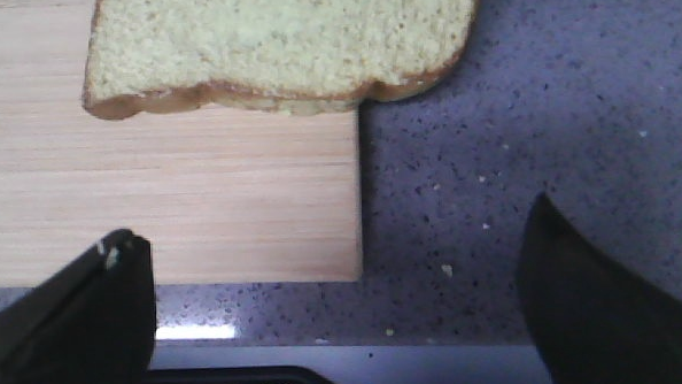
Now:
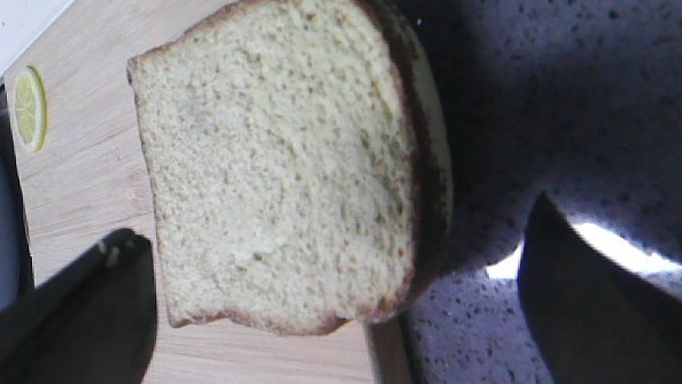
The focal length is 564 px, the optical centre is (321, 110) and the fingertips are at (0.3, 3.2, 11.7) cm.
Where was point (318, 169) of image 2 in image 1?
out of view
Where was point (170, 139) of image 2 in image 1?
out of view
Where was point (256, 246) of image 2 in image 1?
[280, 25]
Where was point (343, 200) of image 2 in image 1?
out of view
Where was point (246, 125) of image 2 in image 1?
out of view
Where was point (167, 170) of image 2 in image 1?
out of view
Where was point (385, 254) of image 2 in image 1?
[438, 37]
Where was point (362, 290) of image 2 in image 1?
[408, 61]
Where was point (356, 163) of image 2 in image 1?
out of view
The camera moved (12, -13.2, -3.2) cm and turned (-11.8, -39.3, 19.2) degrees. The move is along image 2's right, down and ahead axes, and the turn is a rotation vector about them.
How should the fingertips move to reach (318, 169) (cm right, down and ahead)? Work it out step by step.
Same point in image 1: out of view, so can't triangulate
Estimated depth ≈ 17.0 cm
Right of the camera = (x - centre x) · depth / focal length = (318 - 321) · 17.0 / 564 = -0.1 cm
Down from the camera = (y - centre y) · depth / focal length = (169 - 110) · 17.0 / 564 = 1.8 cm
Offset = (right, down, depth) - fingertips = (-0.1, 1.8, 17.0) - (0.3, 3.2, 11.7) = (-0.4, -1.4, 5.3) cm
Between the fingers? no
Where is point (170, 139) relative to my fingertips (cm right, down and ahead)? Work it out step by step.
Same point in image 1: out of view, so can't triangulate
Estimated depth ≈ 23.3 cm
Right of the camera = (x - centre x) · depth / focal length = (170 - 321) · 23.3 / 564 = -6.2 cm
Down from the camera = (y - centre y) · depth / focal length = (139 - 110) · 23.3 / 564 = 1.2 cm
Offset = (right, down, depth) - fingertips = (-6.2, 1.2, 23.3) - (0.3, 3.2, 11.7) = (-6.5, -2.0, 11.6) cm
Between the fingers? no
